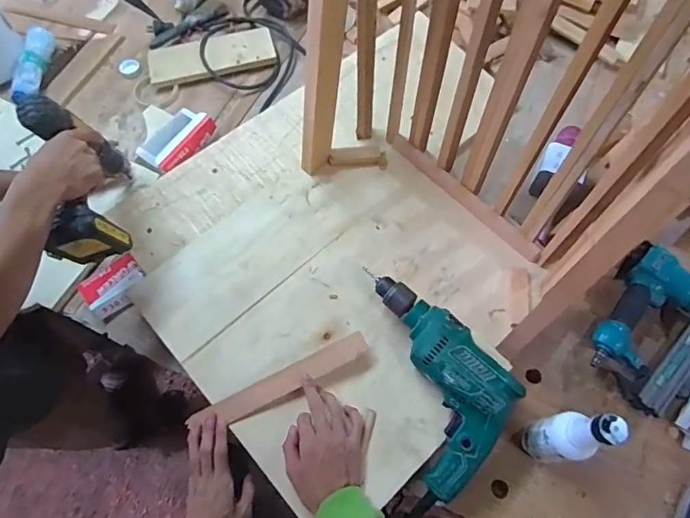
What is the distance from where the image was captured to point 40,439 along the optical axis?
98.5 centimetres

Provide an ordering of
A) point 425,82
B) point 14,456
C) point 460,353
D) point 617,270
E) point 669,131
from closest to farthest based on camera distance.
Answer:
1. point 669,131
2. point 460,353
3. point 425,82
4. point 617,270
5. point 14,456

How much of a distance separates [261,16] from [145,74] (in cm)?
28.6

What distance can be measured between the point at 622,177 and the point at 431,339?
0.292 metres

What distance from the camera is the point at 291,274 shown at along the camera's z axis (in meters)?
0.725

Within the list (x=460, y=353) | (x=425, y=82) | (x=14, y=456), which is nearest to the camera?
(x=460, y=353)

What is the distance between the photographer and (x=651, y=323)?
722 millimetres

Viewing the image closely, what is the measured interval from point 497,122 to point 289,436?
0.500 meters

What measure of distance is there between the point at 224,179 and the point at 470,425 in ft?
1.810

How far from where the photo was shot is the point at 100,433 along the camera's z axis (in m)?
1.164

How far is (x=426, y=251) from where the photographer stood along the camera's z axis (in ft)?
2.435

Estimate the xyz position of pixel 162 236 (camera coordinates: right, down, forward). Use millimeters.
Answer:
(-301, -37, 769)

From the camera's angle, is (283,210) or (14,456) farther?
(14,456)

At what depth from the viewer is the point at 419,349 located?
62.1 centimetres

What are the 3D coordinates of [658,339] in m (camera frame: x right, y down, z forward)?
(0.484, 0.124, 0.722)

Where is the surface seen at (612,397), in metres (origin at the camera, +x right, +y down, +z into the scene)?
(0.392, 0.202, 0.684)

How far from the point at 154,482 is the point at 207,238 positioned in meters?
0.969

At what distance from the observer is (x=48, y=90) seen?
0.949 meters

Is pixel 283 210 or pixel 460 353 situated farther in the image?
pixel 283 210

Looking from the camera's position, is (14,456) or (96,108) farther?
(14,456)

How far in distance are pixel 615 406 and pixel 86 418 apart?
42.56 inches

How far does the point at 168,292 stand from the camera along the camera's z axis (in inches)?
28.10

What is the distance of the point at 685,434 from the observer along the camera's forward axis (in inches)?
25.94
